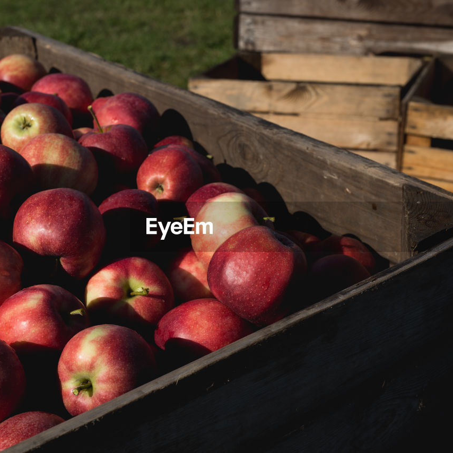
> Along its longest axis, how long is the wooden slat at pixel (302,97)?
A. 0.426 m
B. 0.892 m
A. 0.426 m
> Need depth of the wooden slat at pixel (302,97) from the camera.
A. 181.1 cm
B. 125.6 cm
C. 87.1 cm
A. 181.1 cm
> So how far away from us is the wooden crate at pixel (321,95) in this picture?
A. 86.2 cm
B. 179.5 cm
B. 179.5 cm
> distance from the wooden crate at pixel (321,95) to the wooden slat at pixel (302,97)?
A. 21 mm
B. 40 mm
B. 40 mm
